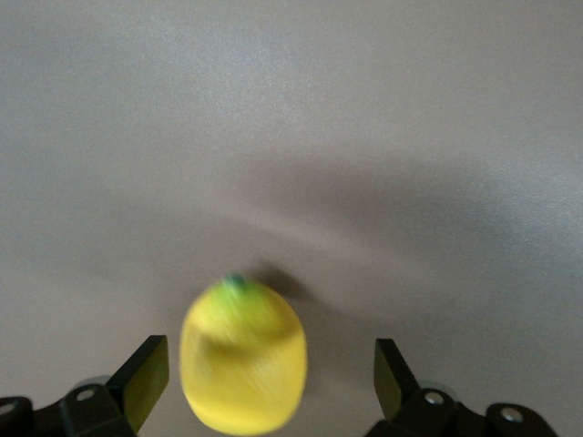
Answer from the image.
estimated depth of the surface at column 216, row 402 (inches): 5.8
more remote of the lemon at column 243, row 356 and the surface at column 525, row 162: surface at column 525, row 162
true distance the surface at column 216, row 402 to the lemon at column 243, row 356 (inches): 1.0
distant one of the surface at column 489, row 292, the surface at column 60, row 380: surface at column 60, row 380
Euclidean distance the surface at column 479, row 254 to the surface at column 60, row 380 (inches): 10.9
the surface at column 315, row 105 camera range (inches): 7.2
the surface at column 207, row 236 distance from lens (inches): 8.0
